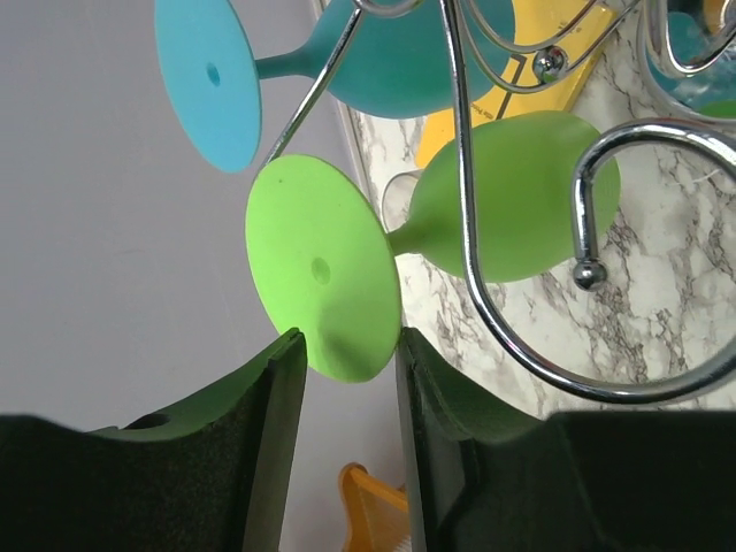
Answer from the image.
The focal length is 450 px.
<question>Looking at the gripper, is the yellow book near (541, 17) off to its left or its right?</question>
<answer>right</answer>
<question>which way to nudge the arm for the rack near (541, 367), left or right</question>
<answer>right</answer>
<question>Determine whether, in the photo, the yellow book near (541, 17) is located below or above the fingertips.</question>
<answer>above</answer>
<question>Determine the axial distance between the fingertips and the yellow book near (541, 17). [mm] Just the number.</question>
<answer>341</answer>
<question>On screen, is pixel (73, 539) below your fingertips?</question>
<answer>yes</answer>
